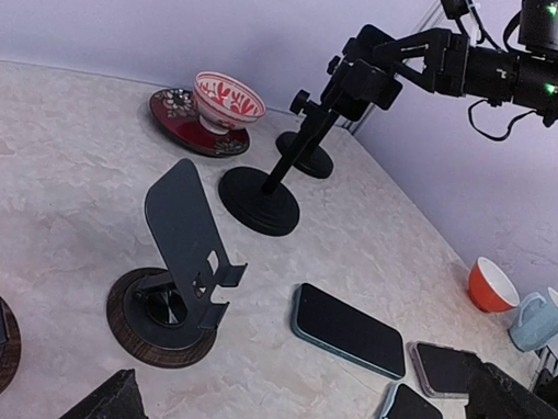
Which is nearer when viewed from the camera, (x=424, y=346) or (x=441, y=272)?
(x=424, y=346)

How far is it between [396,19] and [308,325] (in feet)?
2.424

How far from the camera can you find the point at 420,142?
2.922ft

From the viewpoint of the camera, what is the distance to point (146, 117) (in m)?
0.503

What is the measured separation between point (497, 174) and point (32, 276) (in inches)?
33.26

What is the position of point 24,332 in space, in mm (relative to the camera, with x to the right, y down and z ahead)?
(-179, 86, 222)

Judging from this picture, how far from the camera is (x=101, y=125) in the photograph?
43.7 cm

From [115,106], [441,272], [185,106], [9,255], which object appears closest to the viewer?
[9,255]

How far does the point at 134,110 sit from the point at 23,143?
0.186 metres

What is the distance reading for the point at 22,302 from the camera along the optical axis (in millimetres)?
236

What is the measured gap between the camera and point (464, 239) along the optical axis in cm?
81.2

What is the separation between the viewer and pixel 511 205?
0.732 meters

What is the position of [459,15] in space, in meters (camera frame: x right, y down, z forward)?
(0.193, -0.209, 0.349)

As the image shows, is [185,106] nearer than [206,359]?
No

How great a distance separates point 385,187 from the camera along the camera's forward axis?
0.797 metres

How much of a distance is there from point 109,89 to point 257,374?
0.431 m

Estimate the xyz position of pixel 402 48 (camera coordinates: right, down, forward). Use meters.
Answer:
(0.128, -0.167, 0.365)

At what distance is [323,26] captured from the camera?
71.5cm

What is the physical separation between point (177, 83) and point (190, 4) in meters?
0.148

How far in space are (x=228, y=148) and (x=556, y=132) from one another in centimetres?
66.1

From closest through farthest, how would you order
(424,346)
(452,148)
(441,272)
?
(424,346)
(441,272)
(452,148)

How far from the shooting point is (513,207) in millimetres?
728

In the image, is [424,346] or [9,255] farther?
[424,346]
